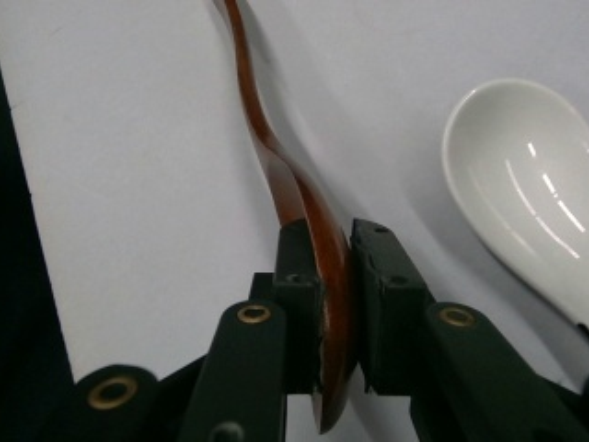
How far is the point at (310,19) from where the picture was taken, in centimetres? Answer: Looks like 16.6 cm.
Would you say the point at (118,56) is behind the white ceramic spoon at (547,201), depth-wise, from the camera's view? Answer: yes
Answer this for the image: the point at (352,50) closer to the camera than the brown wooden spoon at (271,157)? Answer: no
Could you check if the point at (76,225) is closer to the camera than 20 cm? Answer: yes
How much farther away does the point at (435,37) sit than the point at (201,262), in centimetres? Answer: 2.0 cm behind.
